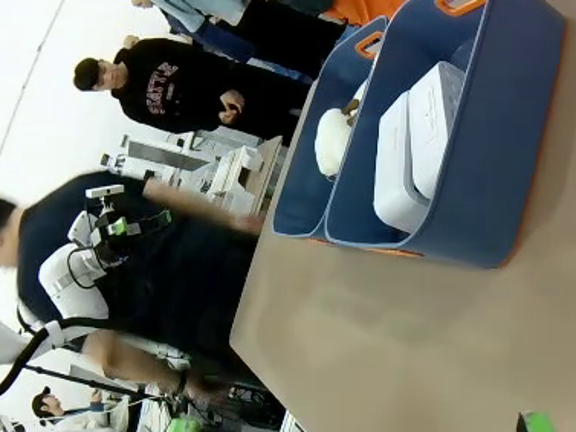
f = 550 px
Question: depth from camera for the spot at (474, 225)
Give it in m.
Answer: 0.403m

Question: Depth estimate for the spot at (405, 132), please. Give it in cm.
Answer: 49.3cm

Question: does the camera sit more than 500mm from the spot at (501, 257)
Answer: Nope

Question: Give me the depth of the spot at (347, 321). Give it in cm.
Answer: 66.6cm

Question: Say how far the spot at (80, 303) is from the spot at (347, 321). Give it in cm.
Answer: 64.4cm

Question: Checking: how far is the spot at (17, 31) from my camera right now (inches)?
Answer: 200.4in

